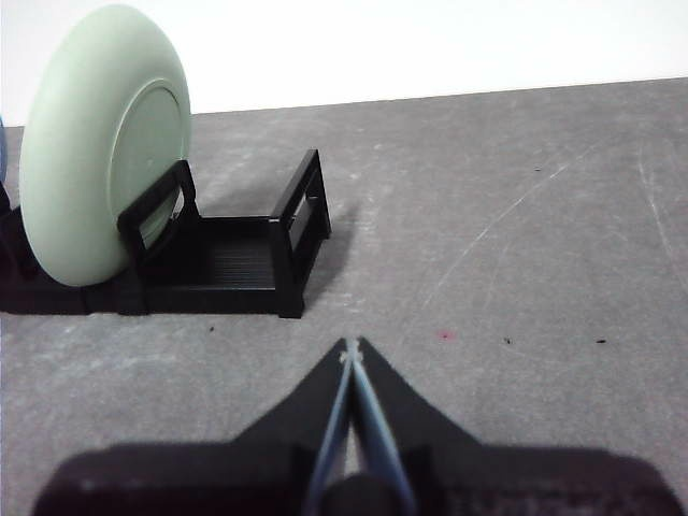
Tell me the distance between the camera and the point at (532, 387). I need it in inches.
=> 10.5 inches
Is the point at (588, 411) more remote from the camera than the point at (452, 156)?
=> no
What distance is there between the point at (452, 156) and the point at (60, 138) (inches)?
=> 15.3 inches
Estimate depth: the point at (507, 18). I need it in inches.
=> 26.8 inches
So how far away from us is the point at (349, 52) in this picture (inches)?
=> 28.9 inches
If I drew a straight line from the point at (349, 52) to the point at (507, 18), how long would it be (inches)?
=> 9.0 inches
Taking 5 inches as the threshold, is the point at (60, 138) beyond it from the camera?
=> yes
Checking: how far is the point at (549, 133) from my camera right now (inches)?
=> 22.1 inches
